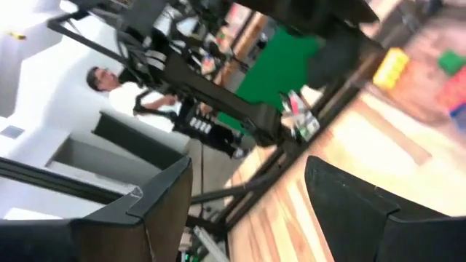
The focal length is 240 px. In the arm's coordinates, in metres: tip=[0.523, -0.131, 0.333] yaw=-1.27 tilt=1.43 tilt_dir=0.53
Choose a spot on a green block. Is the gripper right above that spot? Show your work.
Green block: pixel (452, 62)
Where the gripper would land: below the image
Offset right in the image ≈ 0.133 m
Offset up in the image ≈ 0.249 m
Image right, in the arm's axes = (cos(yaw), sin(yaw)) = (cos(-1.27), sin(-1.27)) = (0.296, -0.955)
Image up, in the arm's axes = (-sin(yaw), cos(yaw)) = (0.955, 0.296)
Move = offset right × image right + offset up × image up = 0.133 × (0.296, -0.955) + 0.249 × (0.955, 0.296) = (0.277, -0.053) m
New position = tip + move = (0.523, -0.131) + (0.277, -0.053) = (0.800, -0.184) m
Distance to move = √(0.277² + (-0.053)²) = 0.282 m
Lined up (within 0.02 m)? 0.282 ≥ 0.02, so no
